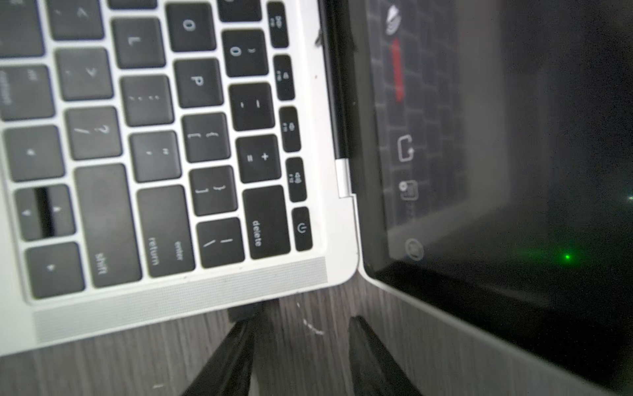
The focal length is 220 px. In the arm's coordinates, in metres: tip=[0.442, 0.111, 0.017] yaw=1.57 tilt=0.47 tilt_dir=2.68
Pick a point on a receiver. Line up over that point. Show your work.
Receiver: pixel (244, 310)
Going straight down, the gripper lands at: (304, 320)
Offset right in the picture: about -0.025 m
Offset up in the picture: about 0.008 m
Picture right, in the arm's axes = (cos(yaw), sin(yaw)) = (cos(1.57), sin(1.57)) = (0.001, 1.000)
Picture up, in the arm's axes = (-sin(yaw), cos(yaw)) = (-1.000, 0.001)
Move = offset right * picture right + offset up * picture up = -0.025 * (0.001, 1.000) + 0.008 * (-1.000, 0.001) = (-0.008, -0.025) m
Target = tip + move = (0.442, 0.111) + (-0.008, -0.025) = (0.434, 0.086) m
Length of the move = sqrt((-0.008)^2 + (-0.025)^2) = 0.026 m
Lined up to begin with (within 0.02 m)? 0.026 >= 0.02, so no
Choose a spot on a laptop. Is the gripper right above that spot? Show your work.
Laptop: pixel (177, 297)
Going straight down, the gripper lands at: (304, 320)
Offset right in the picture: about -0.050 m
Offset up in the picture: about 0.015 m
Picture right, in the arm's axes = (cos(yaw), sin(yaw)) = (cos(1.57), sin(1.57)) = (0.001, 1.000)
Picture up, in the arm's axes = (-sin(yaw), cos(yaw)) = (-1.000, 0.001)
Move = offset right * picture right + offset up * picture up = -0.050 * (0.001, 1.000) + 0.015 * (-1.000, 0.001) = (-0.015, -0.050) m
Target = tip + move = (0.442, 0.111) + (-0.015, -0.050) = (0.427, 0.061) m
Length of the move = sqrt((-0.015)^2 + (-0.050)^2) = 0.052 m
Lined up (within 0.02 m)? 0.052 >= 0.02, so no
